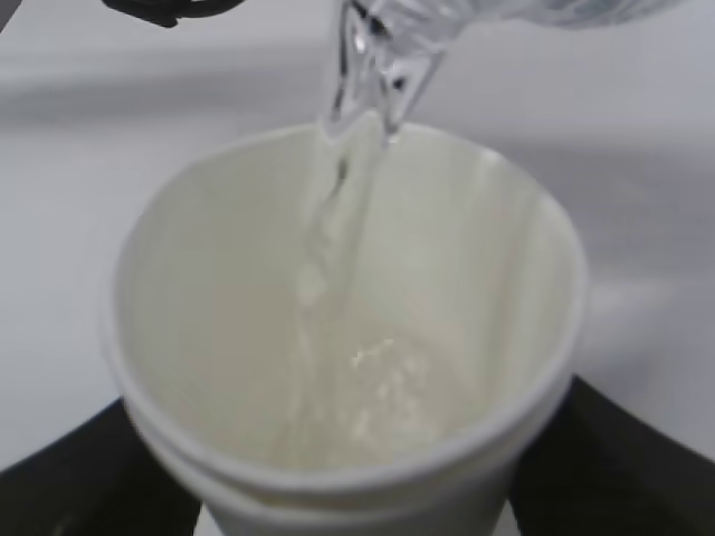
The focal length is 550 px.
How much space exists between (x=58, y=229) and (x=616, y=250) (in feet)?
0.814

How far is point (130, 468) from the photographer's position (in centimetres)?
7.2

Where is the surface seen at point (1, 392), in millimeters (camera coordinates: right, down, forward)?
(-123, 50, 189)

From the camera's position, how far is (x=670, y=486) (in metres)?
0.065

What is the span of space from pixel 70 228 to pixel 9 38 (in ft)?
0.824

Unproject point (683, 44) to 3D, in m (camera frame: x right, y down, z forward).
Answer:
(0.217, -0.137, 0.371)

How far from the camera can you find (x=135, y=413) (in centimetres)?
8.1

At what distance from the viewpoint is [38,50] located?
1.276 feet

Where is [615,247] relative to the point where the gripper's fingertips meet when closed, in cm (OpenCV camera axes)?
(11.3, -2.6, 12.1)

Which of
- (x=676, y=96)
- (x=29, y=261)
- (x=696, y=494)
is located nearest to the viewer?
(x=696, y=494)

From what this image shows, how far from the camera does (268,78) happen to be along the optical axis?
34.3 cm

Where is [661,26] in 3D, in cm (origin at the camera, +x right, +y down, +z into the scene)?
(21.5, -15.8, 39.3)

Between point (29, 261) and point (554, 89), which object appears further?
point (554, 89)

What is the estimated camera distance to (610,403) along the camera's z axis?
3.46 inches

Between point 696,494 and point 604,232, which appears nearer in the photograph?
point 696,494

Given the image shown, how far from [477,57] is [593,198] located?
0.171m

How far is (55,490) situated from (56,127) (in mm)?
300

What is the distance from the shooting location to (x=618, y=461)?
0.071 m

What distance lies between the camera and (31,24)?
16.75 inches

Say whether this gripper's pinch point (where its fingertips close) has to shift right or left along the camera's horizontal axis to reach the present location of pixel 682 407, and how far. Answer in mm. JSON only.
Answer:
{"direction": "right", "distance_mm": 108}

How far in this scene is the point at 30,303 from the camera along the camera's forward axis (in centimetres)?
21.9

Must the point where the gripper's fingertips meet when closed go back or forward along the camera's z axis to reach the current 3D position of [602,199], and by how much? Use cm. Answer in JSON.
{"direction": "forward", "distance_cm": 14.7}

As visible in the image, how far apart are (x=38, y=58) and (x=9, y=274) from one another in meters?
0.218

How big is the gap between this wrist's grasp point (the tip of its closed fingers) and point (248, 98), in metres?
0.244

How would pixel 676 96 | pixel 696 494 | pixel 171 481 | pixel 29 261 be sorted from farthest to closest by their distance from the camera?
pixel 676 96
pixel 29 261
pixel 171 481
pixel 696 494

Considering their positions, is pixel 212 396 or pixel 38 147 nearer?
pixel 212 396

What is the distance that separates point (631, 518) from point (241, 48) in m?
0.368
